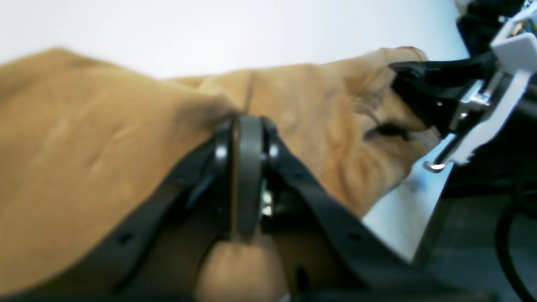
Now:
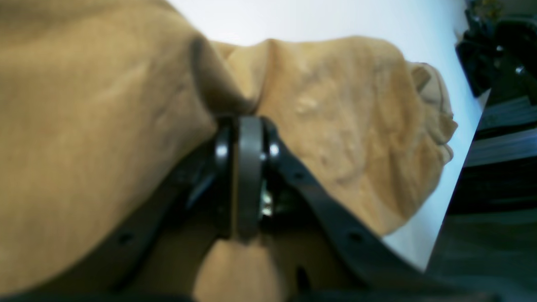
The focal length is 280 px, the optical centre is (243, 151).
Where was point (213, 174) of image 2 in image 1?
on the gripper
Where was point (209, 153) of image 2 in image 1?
on the gripper
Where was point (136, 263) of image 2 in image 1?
on the gripper
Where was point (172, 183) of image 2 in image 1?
on the gripper
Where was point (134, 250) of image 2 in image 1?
on the gripper
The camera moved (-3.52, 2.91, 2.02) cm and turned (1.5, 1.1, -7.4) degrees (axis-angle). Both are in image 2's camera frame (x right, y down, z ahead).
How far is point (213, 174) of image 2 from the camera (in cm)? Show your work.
In image 1: it moves with the camera, so can't triangulate
Estimated depth ≈ 9.6 cm
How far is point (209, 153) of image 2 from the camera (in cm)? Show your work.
In image 1: it moves with the camera, so can't triangulate
Estimated depth ≈ 10.1 cm
